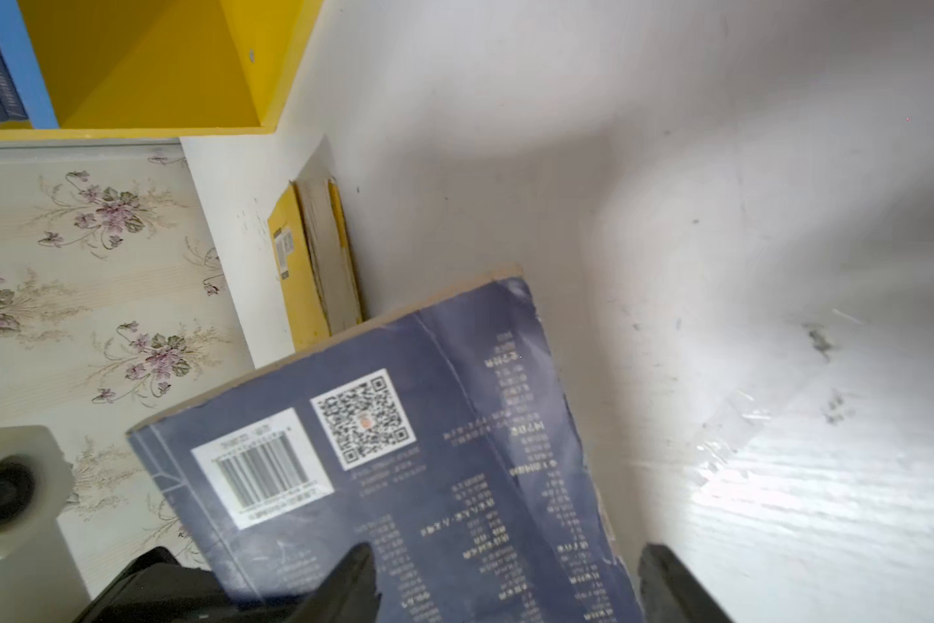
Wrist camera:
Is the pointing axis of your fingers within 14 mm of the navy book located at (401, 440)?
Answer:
nope
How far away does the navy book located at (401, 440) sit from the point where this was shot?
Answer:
Maybe 130 mm.
